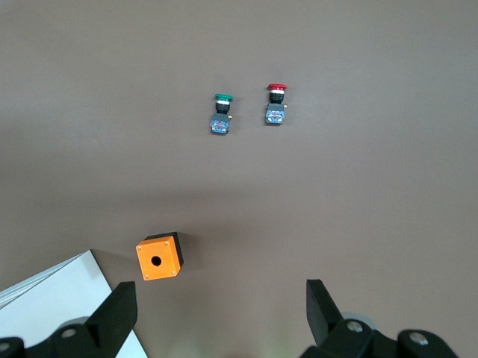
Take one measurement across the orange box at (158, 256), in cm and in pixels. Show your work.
Physical span ≈ 8.9 cm
Endpoints: (138, 261), (181, 252)
Apparent span = √((181 - 138)² + (261 - 252)²) = 44 px
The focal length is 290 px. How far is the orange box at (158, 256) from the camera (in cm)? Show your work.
Distance = focal length × physical span / apparent span = 290 × 8.9 / 44 = 58.7 cm
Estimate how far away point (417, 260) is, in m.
0.630
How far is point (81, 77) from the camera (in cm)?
61.8
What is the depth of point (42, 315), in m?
0.476
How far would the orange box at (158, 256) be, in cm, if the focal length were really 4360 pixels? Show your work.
Distance = focal length × physical span / apparent span = 4360 × 8.9 / 44 = 881.9 cm
